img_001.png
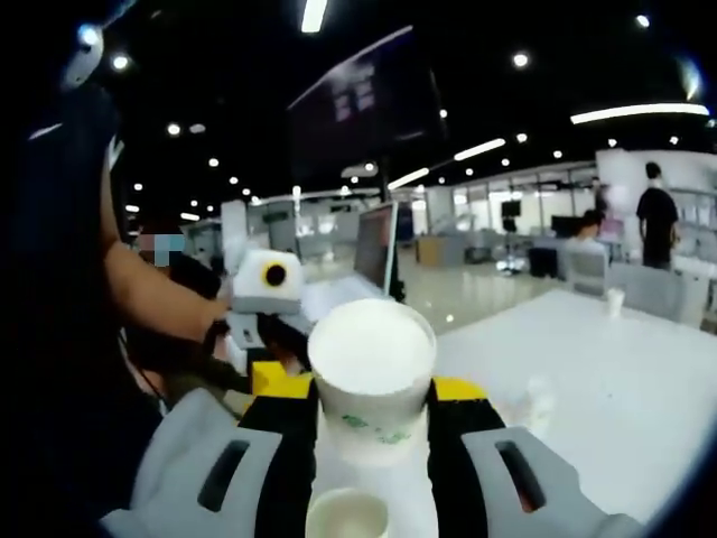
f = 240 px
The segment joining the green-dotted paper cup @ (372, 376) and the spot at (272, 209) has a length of six thousand six hundred seventy-three millimetres.
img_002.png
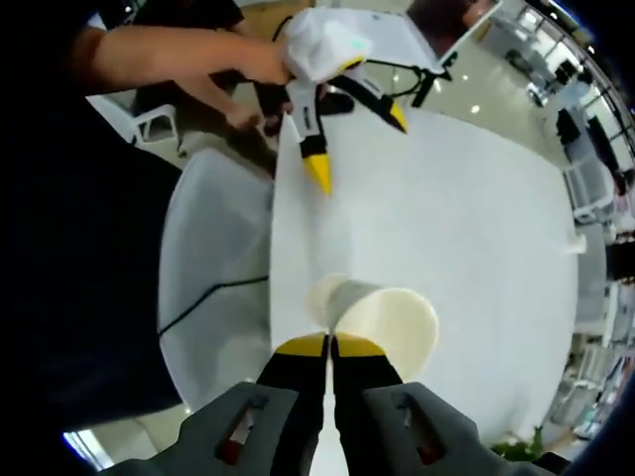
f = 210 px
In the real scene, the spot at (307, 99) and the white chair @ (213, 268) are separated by two hundred fifty-nine millimetres, point to point.
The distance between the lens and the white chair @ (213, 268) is two hundred eighty millimetres.
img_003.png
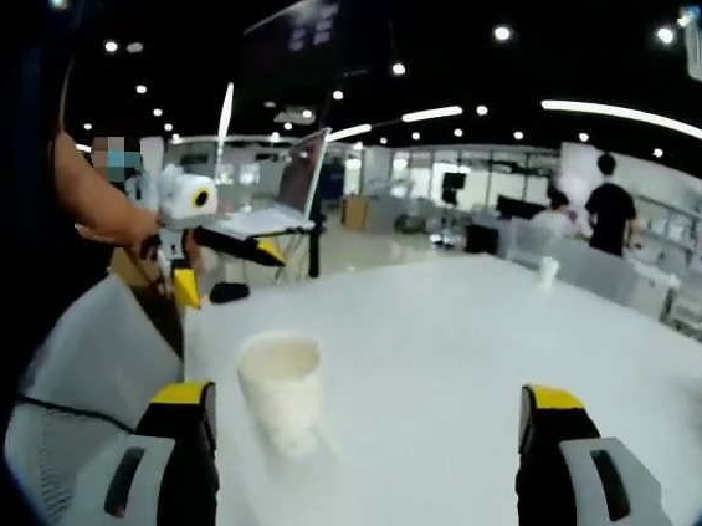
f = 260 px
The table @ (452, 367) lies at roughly three hundred sixty millimetres from the camera.
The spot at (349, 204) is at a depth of five thousand five hundred seventy-five millimetres.
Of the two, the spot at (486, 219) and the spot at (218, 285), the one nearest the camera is the spot at (218, 285).
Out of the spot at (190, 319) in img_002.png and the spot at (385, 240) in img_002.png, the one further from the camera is the spot at (385, 240) in img_002.png.
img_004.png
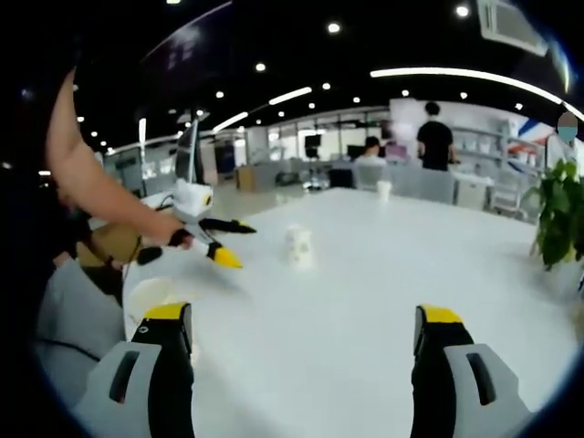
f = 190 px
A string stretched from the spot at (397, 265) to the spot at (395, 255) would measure forty-four millimetres.
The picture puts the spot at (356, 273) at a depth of three hundred sixty-six millimetres.
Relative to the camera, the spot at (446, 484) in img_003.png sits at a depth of one hundred seventy-two millimetres.
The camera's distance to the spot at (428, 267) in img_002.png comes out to three hundred sixty-five millimetres.
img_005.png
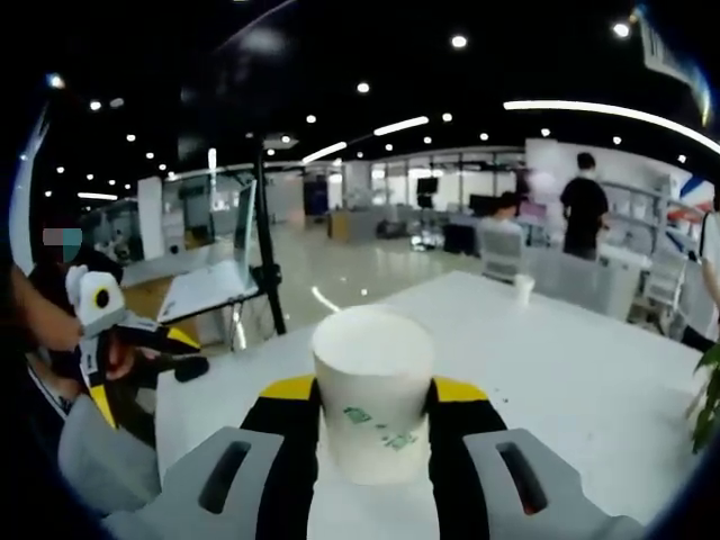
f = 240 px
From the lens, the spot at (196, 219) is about four thousand seven hundred five millimetres away.
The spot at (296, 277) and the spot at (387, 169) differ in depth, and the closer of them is the spot at (296, 277).
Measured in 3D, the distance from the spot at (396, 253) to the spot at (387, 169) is two thousand one hundred eighty-six millimetres.
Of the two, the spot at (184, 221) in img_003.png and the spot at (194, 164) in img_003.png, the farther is the spot at (194, 164) in img_003.png.
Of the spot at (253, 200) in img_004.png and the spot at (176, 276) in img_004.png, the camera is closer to the spot at (176, 276) in img_004.png.
